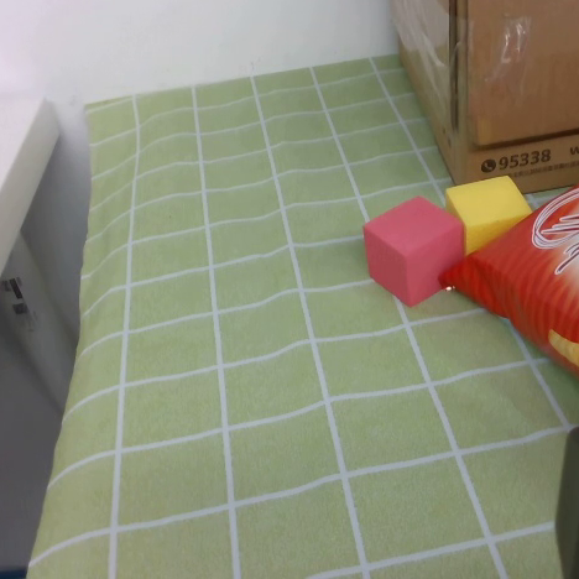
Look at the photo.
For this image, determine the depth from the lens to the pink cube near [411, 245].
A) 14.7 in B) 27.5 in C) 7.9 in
A) 14.7 in
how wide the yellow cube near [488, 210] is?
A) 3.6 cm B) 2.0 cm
A) 3.6 cm
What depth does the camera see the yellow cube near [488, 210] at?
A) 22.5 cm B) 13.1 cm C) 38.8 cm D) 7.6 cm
C) 38.8 cm
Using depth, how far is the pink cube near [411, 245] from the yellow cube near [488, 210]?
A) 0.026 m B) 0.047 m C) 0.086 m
B) 0.047 m
